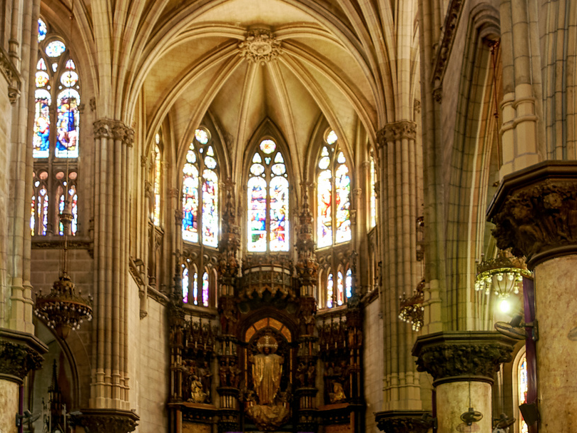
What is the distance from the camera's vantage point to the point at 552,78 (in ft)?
37.9

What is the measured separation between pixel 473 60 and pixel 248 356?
71.4 feet

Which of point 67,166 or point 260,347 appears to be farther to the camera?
point 260,347

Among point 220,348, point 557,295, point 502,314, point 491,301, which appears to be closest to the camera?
point 557,295

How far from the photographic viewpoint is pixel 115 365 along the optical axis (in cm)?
2831

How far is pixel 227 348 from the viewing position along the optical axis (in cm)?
3651

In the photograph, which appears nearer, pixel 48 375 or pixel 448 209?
pixel 448 209

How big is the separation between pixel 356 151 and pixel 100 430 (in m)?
14.5

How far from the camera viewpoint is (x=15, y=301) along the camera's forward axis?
18654mm

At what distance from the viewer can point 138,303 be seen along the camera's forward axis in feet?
106

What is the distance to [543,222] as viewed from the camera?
1105cm

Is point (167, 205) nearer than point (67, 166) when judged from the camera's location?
No

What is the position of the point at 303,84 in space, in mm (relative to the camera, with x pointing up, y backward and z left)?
(4483, -38180, -511)

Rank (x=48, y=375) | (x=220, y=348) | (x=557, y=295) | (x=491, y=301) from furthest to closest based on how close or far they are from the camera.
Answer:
(x=220, y=348), (x=48, y=375), (x=491, y=301), (x=557, y=295)

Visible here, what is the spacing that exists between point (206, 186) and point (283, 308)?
16.8ft

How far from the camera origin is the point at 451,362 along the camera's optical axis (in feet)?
59.5

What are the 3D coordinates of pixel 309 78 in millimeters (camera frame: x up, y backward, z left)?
(4555, -37171, -686)

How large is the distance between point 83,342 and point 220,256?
968 centimetres

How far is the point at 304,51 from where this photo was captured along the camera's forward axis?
35.9m

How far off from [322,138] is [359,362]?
867cm

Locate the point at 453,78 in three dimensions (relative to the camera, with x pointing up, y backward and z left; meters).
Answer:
(2.27, -18.36, -2.71)

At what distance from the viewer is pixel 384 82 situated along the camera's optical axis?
30409mm

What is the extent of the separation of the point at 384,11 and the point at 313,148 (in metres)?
10.4
